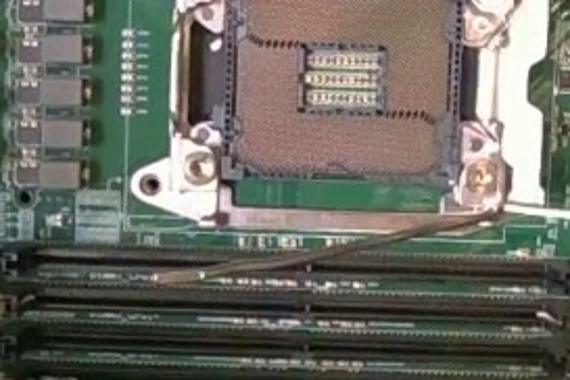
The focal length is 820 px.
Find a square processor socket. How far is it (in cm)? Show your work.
Pixel: (343, 69)
Edges: (227, 75), (459, 79)
Apparent size = √((459 − 227)² + (79 − 75)²) = 232 px
True size ≈ 5.8 cm
Distance from the camera = focal length × true size / apparent size = 820 × 5.8 / 232 = 20.5 cm
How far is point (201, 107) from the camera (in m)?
0.208
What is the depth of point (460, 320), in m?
0.208
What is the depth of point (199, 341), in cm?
20.9
